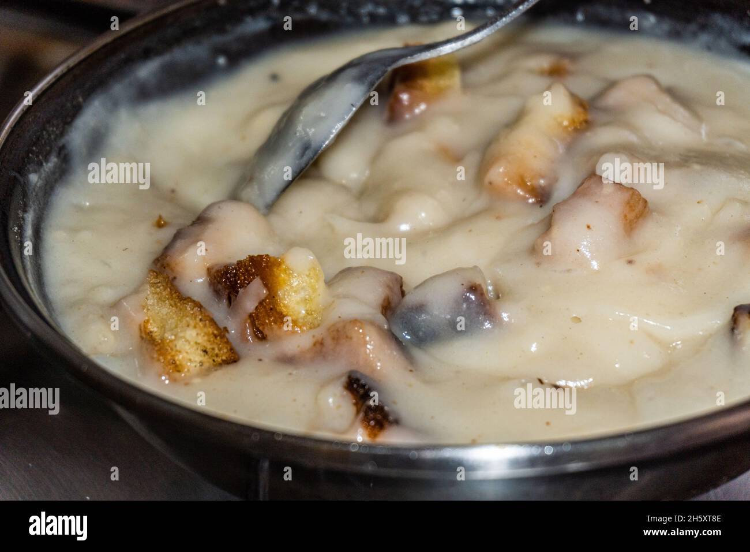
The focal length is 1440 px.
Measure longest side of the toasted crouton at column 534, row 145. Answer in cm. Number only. 3.0
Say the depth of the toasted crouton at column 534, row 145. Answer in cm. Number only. 34.5
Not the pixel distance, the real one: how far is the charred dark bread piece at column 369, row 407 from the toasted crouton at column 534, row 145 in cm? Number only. 9.4
